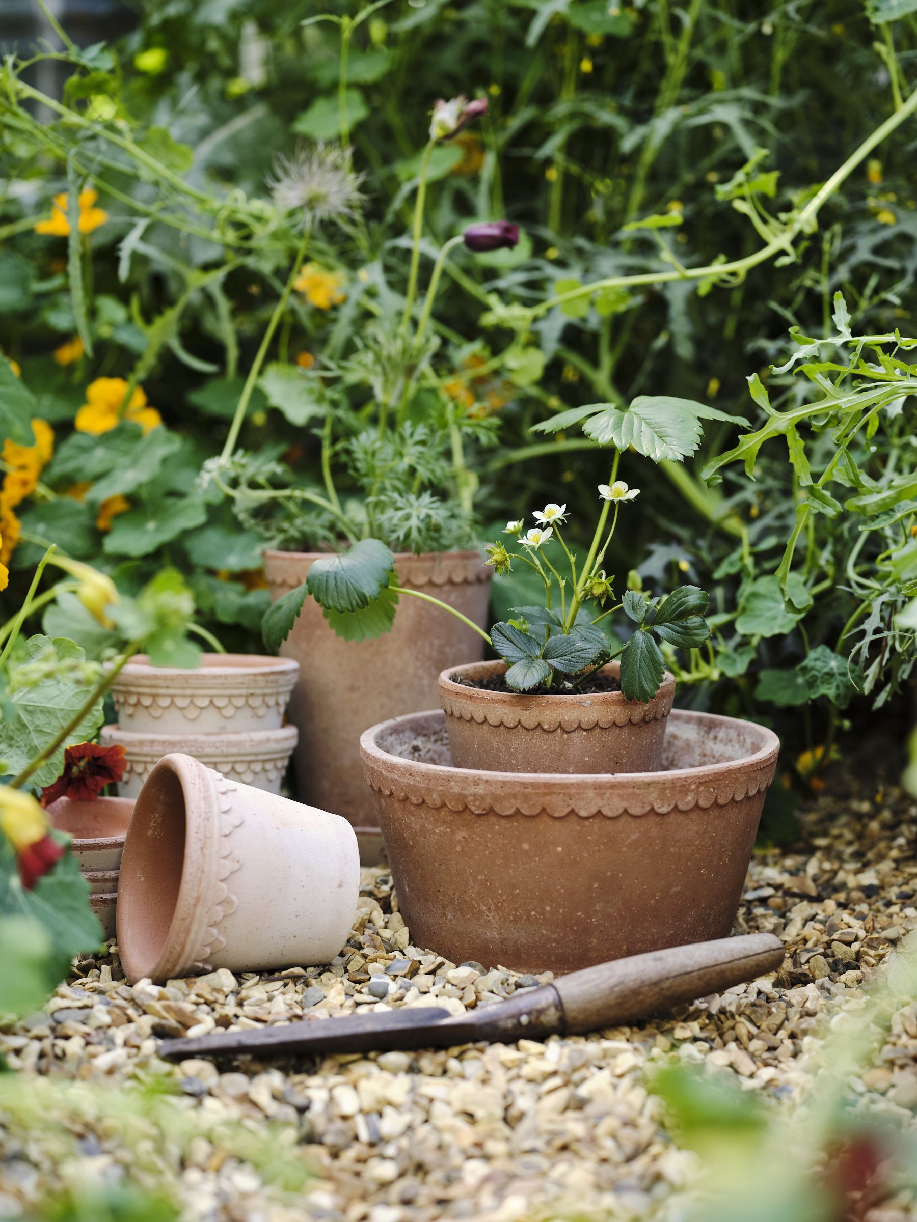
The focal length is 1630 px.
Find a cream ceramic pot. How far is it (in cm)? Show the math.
Pixel: (230, 879)
Edges: (123, 869), (357, 889)
Apparent size = sqrt((357 - 123)**2 + (889 - 869)**2) = 235 px
Actual size ~ 12.5 cm
Distance from the camera = focal length * actual size / apparent size = 1630 * 12.5 / 235 = 86.7 cm
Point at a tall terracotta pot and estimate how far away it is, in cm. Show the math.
Pixel: (372, 673)
Edges: (306, 801), (433, 554)
Apparent size = sqrt((433 - 306)**2 + (801 - 554)**2) = 278 px
Actual size ~ 18.3 cm
Distance from the camera = focal length * actual size / apparent size = 1630 * 18.3 / 278 = 107.3 cm
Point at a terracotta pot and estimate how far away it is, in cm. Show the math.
Pixel: (570, 846)
Edges: (390, 853), (753, 835)
Apparent size = sqrt((753 - 390)**2 + (853 - 835)**2) = 363 px
Actual size ~ 19.1 cm
Distance from the camera = focal length * actual size / apparent size = 1630 * 19.1 / 363 = 85.8 cm
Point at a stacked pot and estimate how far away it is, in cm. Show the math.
Pixel: (206, 718)
Edges: (103, 727), (294, 727)
Apparent size = 294 - 103 = 191 px
Actual size ~ 11.9 cm
Distance from the camera = focal length * actual size / apparent size = 1630 * 11.9 / 191 = 101.6 cm
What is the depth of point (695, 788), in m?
0.84
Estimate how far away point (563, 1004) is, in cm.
78.3
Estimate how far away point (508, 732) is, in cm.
88.9
